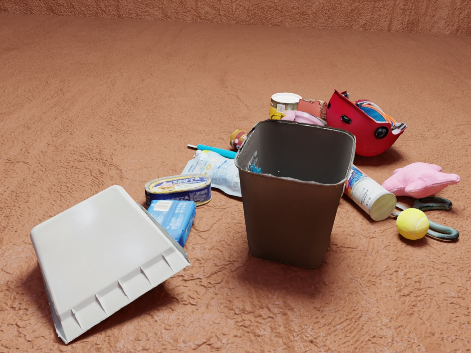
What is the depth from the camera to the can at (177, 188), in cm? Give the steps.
Edges: (144, 190), (210, 189)
Real size parallel to the image plane ~ 14.8 cm
Apparent size = sqrt((210 - 144)**2 + (190 - 189)**2) = 66 px
Focal length ~ 450 px
Depth = focal length * real size / apparent size = 450 * 14.8 / 66 = 100.9 cm
